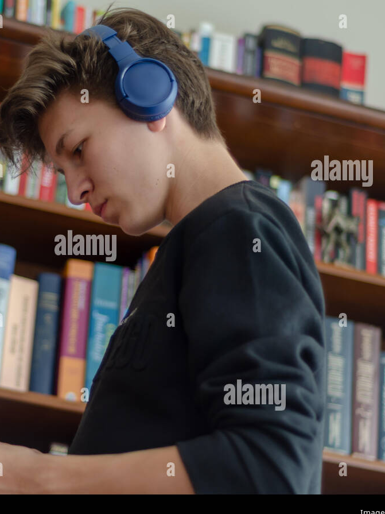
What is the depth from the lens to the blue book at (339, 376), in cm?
182.7
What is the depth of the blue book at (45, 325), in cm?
175.8
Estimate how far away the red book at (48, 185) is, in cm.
184.5
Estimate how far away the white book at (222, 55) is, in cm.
209.2
